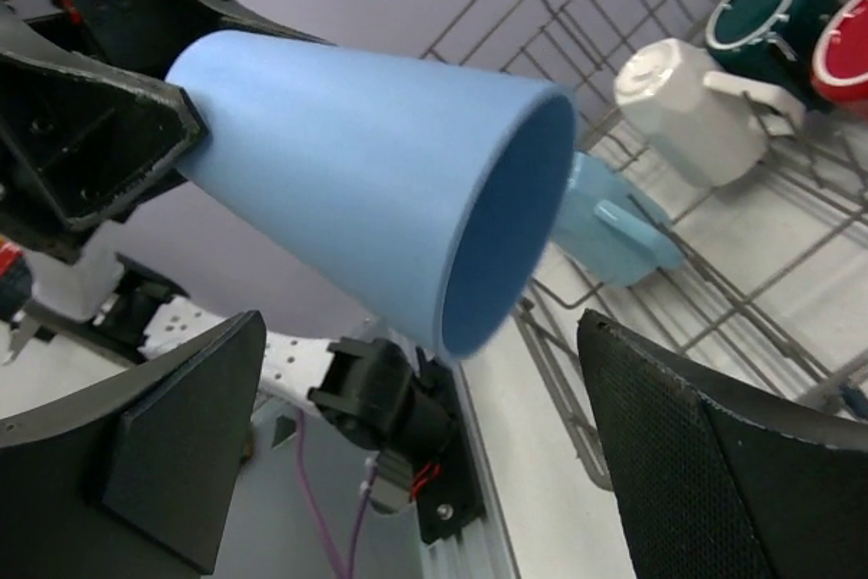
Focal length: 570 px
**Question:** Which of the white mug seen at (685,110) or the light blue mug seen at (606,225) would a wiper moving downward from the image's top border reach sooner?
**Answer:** the white mug

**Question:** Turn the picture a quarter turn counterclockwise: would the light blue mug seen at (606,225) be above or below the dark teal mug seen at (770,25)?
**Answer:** below

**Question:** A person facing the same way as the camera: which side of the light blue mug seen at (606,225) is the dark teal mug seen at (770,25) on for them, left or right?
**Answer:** right

